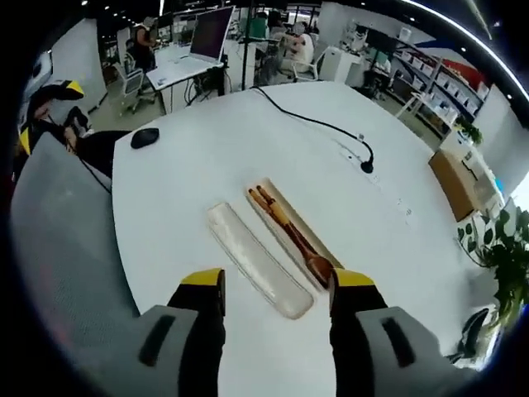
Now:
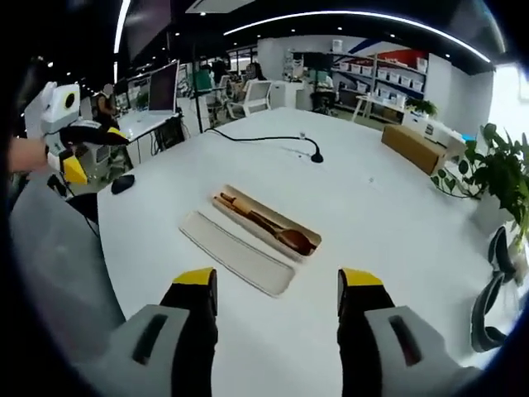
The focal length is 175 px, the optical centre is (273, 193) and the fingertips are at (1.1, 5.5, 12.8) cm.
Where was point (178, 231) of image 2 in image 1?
[203, 223]
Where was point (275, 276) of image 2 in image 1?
[295, 301]
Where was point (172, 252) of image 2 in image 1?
[193, 248]
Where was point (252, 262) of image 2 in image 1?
[277, 281]
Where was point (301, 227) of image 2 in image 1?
[331, 257]
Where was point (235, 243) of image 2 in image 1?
[264, 256]
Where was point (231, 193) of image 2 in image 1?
[269, 191]
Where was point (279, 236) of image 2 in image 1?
[310, 263]
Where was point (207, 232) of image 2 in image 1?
[236, 235]
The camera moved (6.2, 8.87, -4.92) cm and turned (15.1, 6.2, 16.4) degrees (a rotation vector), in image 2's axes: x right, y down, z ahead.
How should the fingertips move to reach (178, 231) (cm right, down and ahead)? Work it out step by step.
In image 1: (203, 223)
Lens distortion: significant, but it mostly cancels in the depth
With the camera's turn undone = (203, 223) rotated by (-15.1, -6.2, -16.4) degrees = (192, 302)
Shift in y = 302 - 231 = 71 px
Pixels from centre = 302 - 193 = 109 px
Depth = (focal length · move down - pixels from centre · move ahead) / shift = (175 · 8.87 - 109 · (-4.92)) / 71 = (1552.25 - (-536.28)) / 71 = 2088.53 / 71 = 29.4 cm
Right of the camera ≈ -18.1 cm
Down from the camera ≈ 7.3 cm
Offset = (right, down, depth) - fingertips = (-18.1, 7.3, 29.4) - (1.1, 5.5, 12.8) = (-19.2, 1.8, 16.6) cm
Would the fingertips close on that exact spot? no
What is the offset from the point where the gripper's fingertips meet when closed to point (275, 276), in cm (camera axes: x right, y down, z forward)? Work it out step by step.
In image 1: (295, 301)
Lens distortion: too large to triangulate
Depth by eye ≈ 24.0 cm
Right of the camera ≈ 0.3 cm
Down from the camera ≈ 12.4 cm
Offset = (right, down, depth) - fingertips = (0.3, 12.4, 24.0) - (1.1, 5.5, 12.8) = (-0.8, 6.9, 11.2) cm
Would the fingertips close on that exact spot? no
